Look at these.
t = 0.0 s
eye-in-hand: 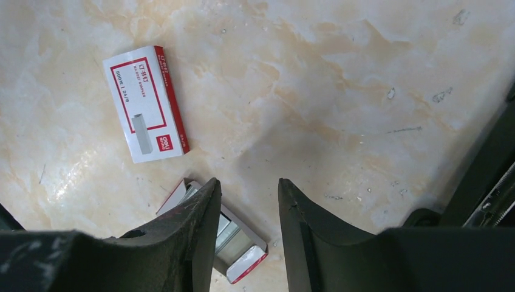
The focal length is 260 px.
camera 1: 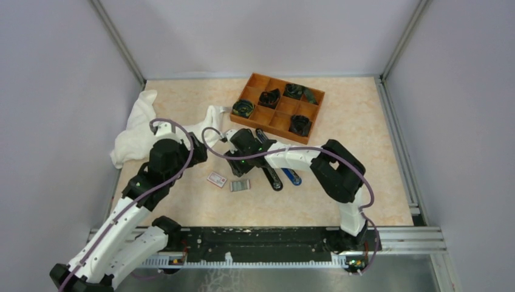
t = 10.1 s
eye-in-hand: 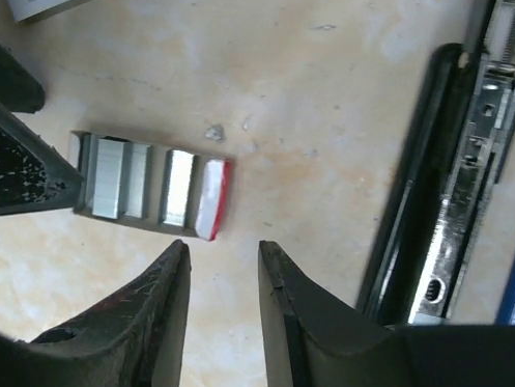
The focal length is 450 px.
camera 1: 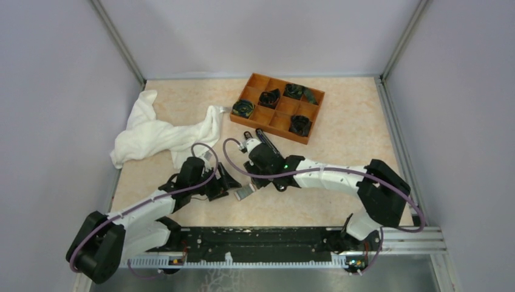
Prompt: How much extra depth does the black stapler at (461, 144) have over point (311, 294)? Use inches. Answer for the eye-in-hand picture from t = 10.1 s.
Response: 2.7

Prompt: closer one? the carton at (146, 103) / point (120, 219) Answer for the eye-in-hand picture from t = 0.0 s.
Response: carton at (146, 103)

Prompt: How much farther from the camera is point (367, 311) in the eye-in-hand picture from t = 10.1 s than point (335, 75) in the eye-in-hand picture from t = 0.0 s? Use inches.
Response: 2.3

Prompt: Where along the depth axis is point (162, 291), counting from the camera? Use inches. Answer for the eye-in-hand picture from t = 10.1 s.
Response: 3.8

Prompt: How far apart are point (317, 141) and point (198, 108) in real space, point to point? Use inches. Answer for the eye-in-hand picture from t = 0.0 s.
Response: 3.1

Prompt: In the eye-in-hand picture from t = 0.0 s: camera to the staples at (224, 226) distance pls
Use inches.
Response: 6.9

